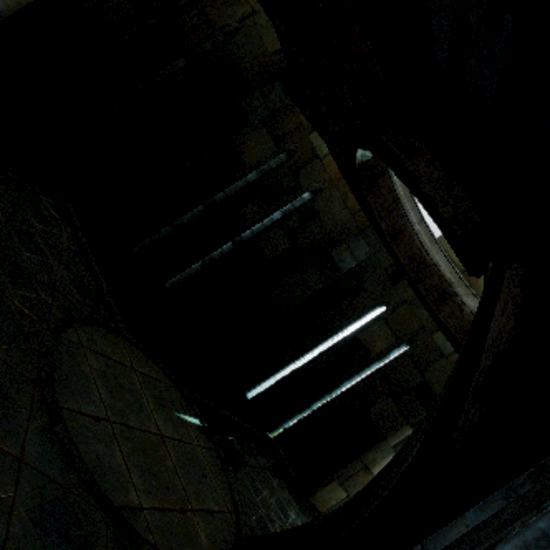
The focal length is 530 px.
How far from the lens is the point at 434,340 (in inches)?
398

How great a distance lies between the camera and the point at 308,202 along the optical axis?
10.4 m

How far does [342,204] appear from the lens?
413 inches

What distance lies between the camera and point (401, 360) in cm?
1019

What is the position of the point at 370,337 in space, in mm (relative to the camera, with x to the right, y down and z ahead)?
(2007, 1294, 10509)

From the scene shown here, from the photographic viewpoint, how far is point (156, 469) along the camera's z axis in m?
6.05

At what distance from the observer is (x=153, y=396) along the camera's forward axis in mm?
7235

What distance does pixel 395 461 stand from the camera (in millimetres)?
5037

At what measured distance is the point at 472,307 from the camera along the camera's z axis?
24.1ft

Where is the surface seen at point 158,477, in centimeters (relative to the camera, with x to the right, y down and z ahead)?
(-122, 225, 596)

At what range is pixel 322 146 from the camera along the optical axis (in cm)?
1000

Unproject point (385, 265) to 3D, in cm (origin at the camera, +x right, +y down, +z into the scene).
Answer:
(233, -15, 1064)
